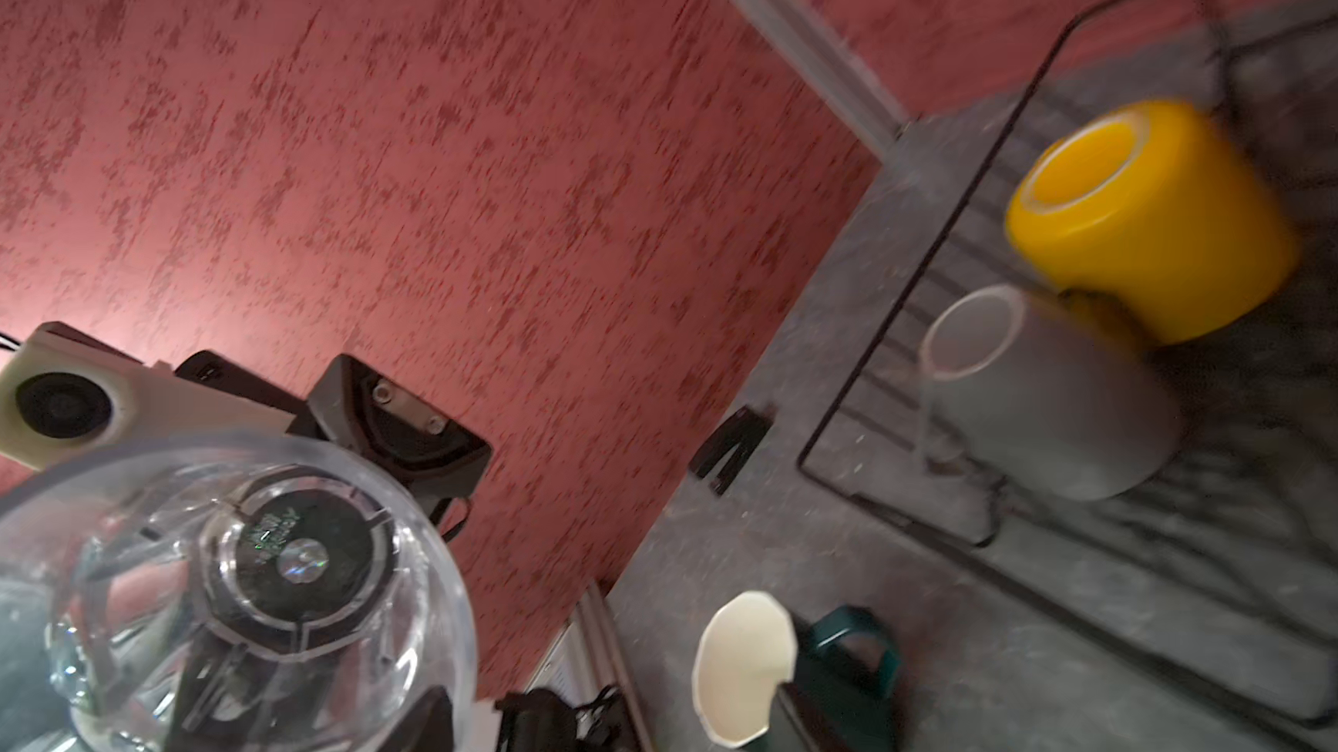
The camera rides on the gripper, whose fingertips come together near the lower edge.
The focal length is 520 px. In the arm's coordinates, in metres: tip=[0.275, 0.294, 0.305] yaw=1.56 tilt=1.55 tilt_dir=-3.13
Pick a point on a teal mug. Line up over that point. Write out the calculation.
Teal mug: pixel (764, 648)
Going straight down, the gripper lands: below the picture
Error right in the picture ≈ -0.098 m
Error up in the picture ≈ 0.179 m
Picture right, in the arm's axes = (cos(yaw), sin(yaw)) = (cos(1.56), sin(1.56)) = (0.011, 1.000)
Picture up, in the arm's axes = (-sin(yaw), cos(yaw)) = (-1.000, 0.011)
Move = error right × picture right + error up × picture up = -0.098 × (0.011, 1.000) + 0.179 × (-1.000, 0.011) = (-0.180, -0.096) m
Goal = tip + move = (0.275, 0.294) + (-0.180, -0.096) = (0.095, 0.198) m
Length of the move = √((-0.180)² + (-0.096)²) = 0.204 m
Lined up to begin with (within 0.02 m)? 0.204 ≥ 0.02, so no
